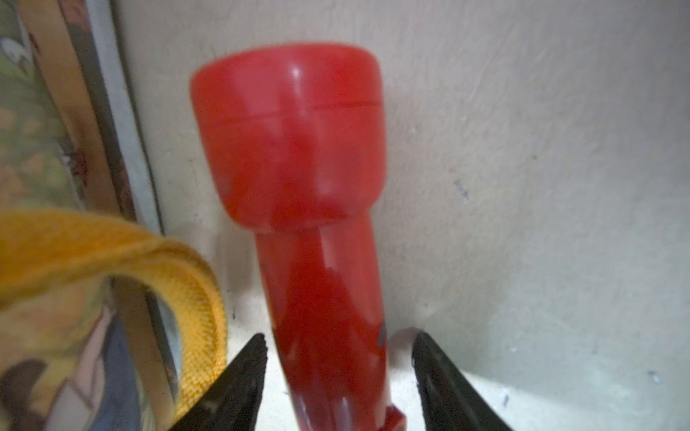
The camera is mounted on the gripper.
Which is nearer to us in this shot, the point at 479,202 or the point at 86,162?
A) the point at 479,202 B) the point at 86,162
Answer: A)
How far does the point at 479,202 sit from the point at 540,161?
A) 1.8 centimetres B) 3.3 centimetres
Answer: A)
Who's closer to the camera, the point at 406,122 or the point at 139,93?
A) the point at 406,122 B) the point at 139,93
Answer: A)
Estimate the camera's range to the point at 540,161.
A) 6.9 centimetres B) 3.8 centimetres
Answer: A)
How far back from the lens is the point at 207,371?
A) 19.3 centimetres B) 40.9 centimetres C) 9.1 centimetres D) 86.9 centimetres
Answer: C)
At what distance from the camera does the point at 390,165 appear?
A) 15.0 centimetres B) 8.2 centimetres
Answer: B)
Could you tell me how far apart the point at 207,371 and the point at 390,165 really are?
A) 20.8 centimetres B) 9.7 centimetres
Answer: B)
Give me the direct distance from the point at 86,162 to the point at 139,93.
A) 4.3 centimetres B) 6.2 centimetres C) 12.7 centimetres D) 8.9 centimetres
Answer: A)
